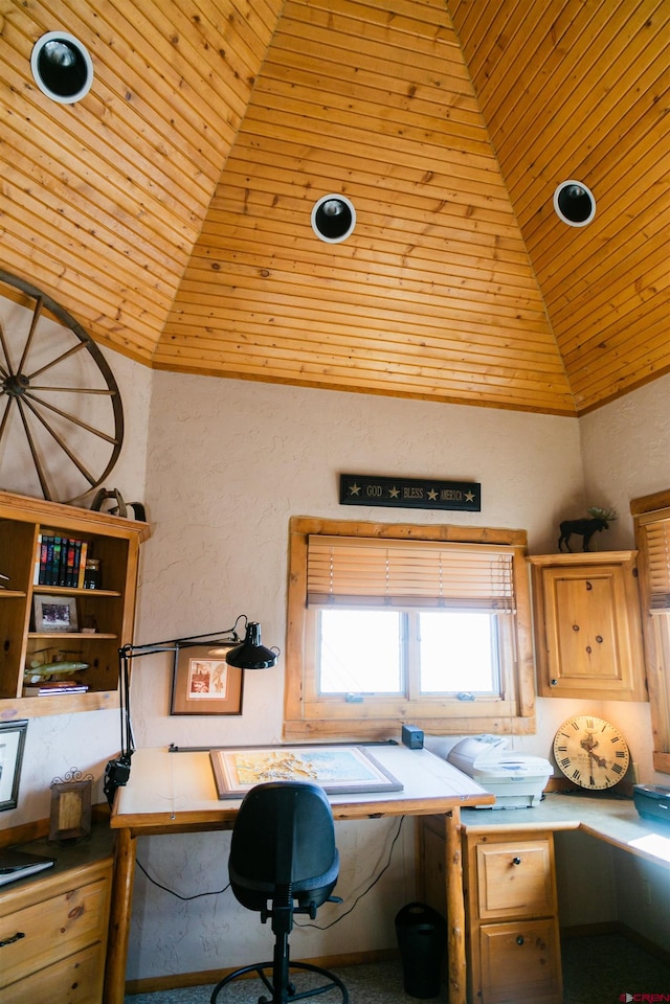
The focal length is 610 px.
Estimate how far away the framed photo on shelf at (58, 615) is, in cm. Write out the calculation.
Endpoints: (32, 613), (77, 613)
Physical span ≈ 21.6 cm
Apparent span = 77 - 32 = 45 px
Distance = focal length * physical span / apparent span = 610 * 21.6 / 45 = 292.8 cm
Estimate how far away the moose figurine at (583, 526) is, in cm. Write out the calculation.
Endpoints: (561, 521), (615, 521)
Physical span ≈ 34.2 cm
Apparent span = 615 - 561 = 54 px
Distance = focal length * physical span / apparent span = 610 * 34.2 / 54 = 386.3 cm
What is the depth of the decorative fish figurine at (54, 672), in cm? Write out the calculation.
Endpoints: (23, 681), (89, 664)
Physical span ≈ 31.3 cm
Apparent span = sqrt((89 - 23)^2 + (681 - 664)^2) = 68 px
Distance = focal length * physical span / apparent span = 610 * 31.3 / 68 = 280.8 cm
